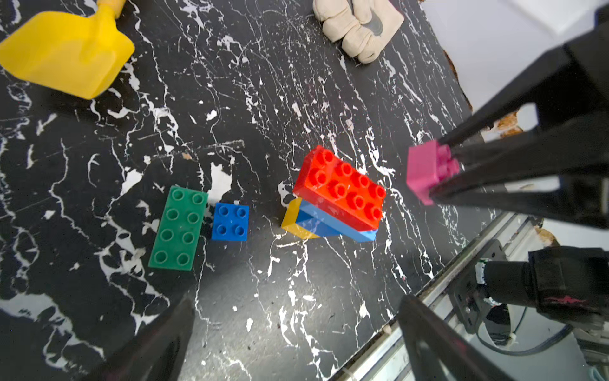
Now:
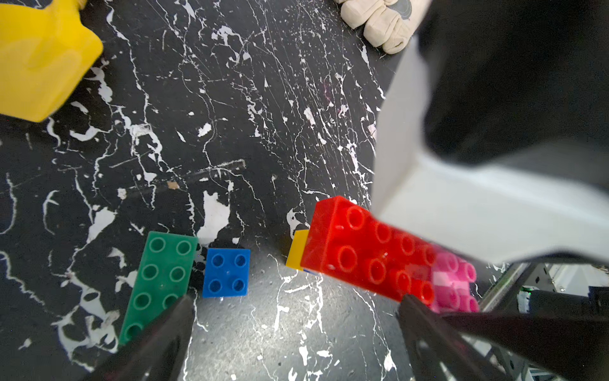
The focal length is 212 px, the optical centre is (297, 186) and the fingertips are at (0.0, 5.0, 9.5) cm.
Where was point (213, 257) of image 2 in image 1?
[220, 208]
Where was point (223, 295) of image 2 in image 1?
[228, 238]
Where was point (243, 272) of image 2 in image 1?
[244, 222]
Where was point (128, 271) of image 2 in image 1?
[152, 219]
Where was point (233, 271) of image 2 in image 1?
[236, 221]
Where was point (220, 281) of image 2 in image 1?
[226, 226]
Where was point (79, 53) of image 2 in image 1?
[115, 51]
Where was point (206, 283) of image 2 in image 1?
[214, 228]
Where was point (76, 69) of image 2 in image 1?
[114, 63]
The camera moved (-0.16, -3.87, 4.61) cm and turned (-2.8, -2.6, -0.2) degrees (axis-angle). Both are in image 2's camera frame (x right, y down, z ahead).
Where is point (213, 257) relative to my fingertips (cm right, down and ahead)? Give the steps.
Same point in image 1: (220, 208)
Lens distortion: small
Corrected for the turn = (220, 208) rotated by (2.8, 2.6, 0.2) degrees = (231, 197)
Parallax in y = 197 - 257 = -60 px
Pixels from centre = 197 - 186 = 11 px
Depth = (focal length × move down - pixels from centre × move ahead) / parallax = (212 × (-3.87) - 11 × 4.61) / (-60) = (-820.44 - 50.71) / (-60) = -871.15 / (-60) = 14.5 cm
Right of the camera ≈ -5.8 cm
Down from the camera ≈ 4.5 cm
From the fingertips = (right, down, depth) - fingertips = (-5.8, 4.5, 14.5) - (0.0, 5.0, 9.5) = (-5.8, -0.5, 5.0) cm
Between the fingers? no
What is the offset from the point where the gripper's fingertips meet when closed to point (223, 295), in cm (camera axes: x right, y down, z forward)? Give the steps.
Same point in image 1: (228, 238)
Lens distortion: small
Corrected for the turn = (228, 238) rotated by (2.8, 2.6, 0.2) degrees = (239, 226)
Parallax in y = 226 - 295 = -69 px
Pixels from centre = 226 - 186 = 40 px
Depth = (focal length × move down - pixels from centre × move ahead) / parallax = (212 × (-3.87) - 40 × 4.61) / (-69) = (-820.44 - 184.4) / (-69) = -1004.84 / (-69) = 14.6 cm
Right of the camera ≈ -5.1 cm
Down from the camera ≈ 7.0 cm
From the fingertips = (right, down, depth) - fingertips = (-5.1, 7.0, 14.6) - (0.0, 5.0, 9.5) = (-5.1, 2.0, 5.1) cm
Between the fingers? no
